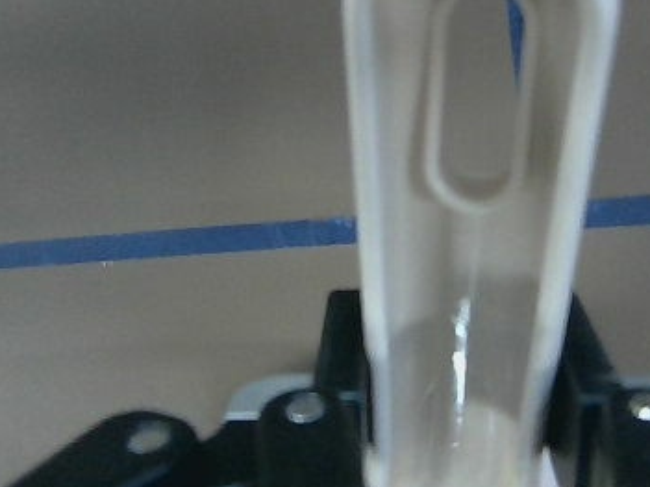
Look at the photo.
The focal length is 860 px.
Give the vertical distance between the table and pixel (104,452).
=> 15.9 cm
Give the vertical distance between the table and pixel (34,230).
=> 0.0 cm
